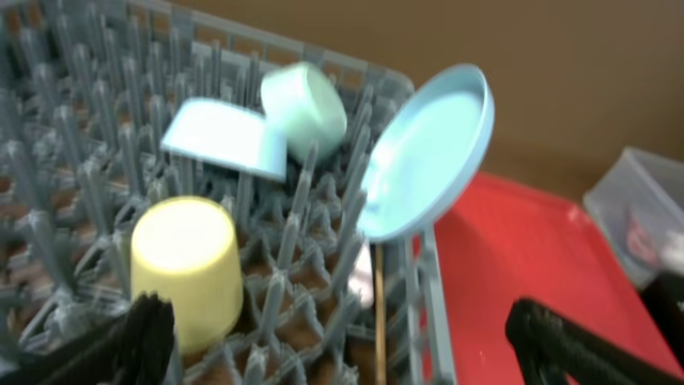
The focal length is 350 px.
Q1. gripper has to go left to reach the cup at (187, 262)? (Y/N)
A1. Y

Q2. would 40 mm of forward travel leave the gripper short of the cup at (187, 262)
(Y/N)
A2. Y

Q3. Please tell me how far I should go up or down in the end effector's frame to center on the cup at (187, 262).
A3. down by 46 mm

